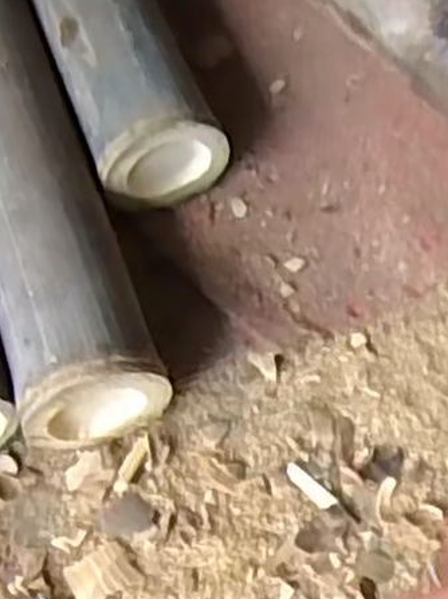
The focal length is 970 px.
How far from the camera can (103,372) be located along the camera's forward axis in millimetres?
436

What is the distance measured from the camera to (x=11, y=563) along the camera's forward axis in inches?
18.29

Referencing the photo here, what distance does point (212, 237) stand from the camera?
0.544 meters

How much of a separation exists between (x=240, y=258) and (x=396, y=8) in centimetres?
16.5

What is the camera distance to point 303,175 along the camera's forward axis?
1.834 ft

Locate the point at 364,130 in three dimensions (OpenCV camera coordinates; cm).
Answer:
(8.3, -10.0, 57.4)

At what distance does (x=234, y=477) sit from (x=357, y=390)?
0.256ft

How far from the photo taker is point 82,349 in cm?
43.8

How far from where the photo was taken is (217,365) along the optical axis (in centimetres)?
50.8

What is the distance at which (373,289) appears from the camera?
0.526m

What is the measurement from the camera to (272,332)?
20.07 inches

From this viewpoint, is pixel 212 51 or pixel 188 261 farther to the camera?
pixel 212 51

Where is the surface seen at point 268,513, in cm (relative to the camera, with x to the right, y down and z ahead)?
(2.1, 10.2, 47.4)

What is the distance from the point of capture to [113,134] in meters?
0.505

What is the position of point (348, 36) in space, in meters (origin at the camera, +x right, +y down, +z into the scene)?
(0.077, -0.162, 0.593)

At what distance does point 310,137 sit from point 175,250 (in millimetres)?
108

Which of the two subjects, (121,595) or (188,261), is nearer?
(121,595)

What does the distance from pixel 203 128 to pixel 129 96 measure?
0.043 meters

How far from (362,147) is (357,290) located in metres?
0.096

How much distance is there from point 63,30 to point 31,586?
0.298 m

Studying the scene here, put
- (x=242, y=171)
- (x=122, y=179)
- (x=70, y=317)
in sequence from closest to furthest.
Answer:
(x=70, y=317) < (x=122, y=179) < (x=242, y=171)

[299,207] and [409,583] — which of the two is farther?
[299,207]

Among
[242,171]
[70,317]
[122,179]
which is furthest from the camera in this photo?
[242,171]
